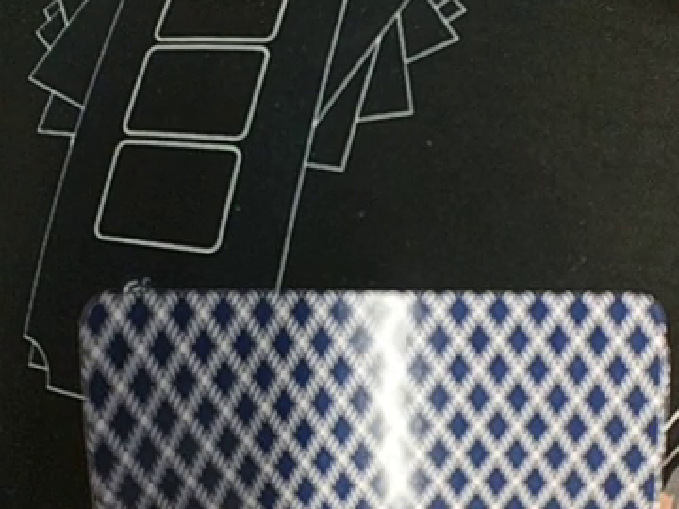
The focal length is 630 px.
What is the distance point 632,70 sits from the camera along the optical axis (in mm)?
170

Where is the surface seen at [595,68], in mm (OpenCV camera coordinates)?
(74, -56, 172)

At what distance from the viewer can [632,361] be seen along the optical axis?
0.06 meters

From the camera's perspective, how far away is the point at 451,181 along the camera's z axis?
173mm

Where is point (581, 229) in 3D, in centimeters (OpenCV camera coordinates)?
(6.5, -0.8, 16.2)

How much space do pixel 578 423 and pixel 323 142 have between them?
0.14 m

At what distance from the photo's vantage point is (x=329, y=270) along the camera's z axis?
0.17m

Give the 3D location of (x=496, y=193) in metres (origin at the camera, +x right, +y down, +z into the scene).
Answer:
(0.043, -0.017, 0.170)

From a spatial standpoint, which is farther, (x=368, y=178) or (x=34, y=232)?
(x=34, y=232)

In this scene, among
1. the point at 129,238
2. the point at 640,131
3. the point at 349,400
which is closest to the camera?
the point at 349,400

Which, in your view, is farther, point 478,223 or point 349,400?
point 478,223

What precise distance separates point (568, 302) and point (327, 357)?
0.02 metres

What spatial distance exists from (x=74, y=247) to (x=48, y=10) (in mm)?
105

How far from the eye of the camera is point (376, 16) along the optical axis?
0.19 m

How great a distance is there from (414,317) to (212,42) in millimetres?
170

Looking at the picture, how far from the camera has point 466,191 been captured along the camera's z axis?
0.17m

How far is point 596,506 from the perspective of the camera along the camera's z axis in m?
0.06

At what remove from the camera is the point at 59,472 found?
179 mm

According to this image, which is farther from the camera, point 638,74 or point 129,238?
point 129,238

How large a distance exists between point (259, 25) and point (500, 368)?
0.17 meters

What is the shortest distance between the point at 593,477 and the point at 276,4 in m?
0.18

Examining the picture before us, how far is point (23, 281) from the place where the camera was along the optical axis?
197mm

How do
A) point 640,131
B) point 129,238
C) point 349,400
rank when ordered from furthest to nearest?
1. point 129,238
2. point 640,131
3. point 349,400
